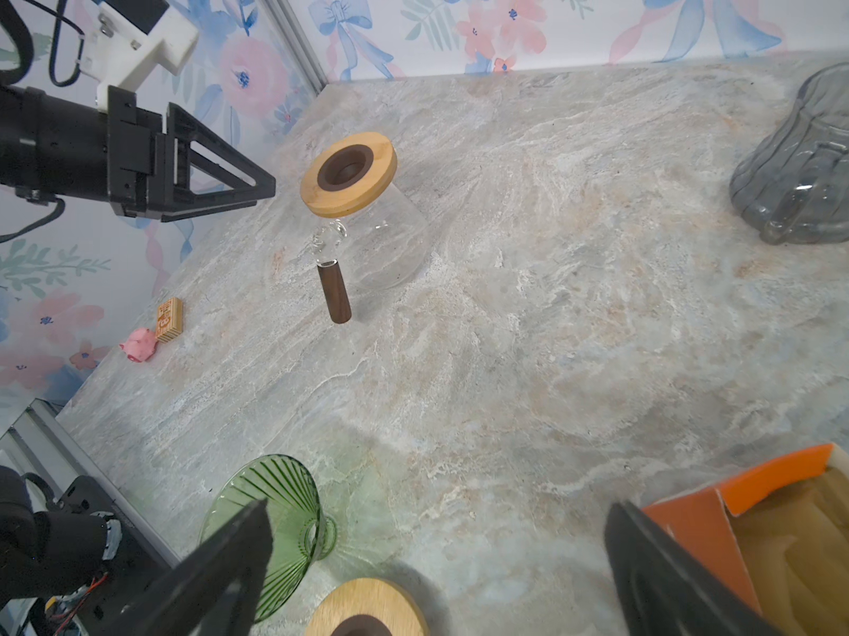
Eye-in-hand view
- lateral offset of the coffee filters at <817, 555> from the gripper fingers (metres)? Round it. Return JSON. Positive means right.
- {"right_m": 0.15}
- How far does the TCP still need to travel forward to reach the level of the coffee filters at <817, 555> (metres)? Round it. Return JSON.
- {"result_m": 0.02}
